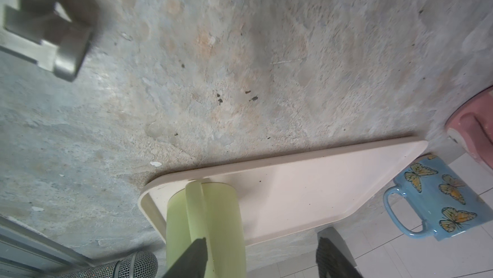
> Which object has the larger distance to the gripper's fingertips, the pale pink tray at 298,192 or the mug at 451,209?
the mug
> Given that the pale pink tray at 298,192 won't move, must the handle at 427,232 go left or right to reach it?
left
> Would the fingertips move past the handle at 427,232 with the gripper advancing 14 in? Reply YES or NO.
YES
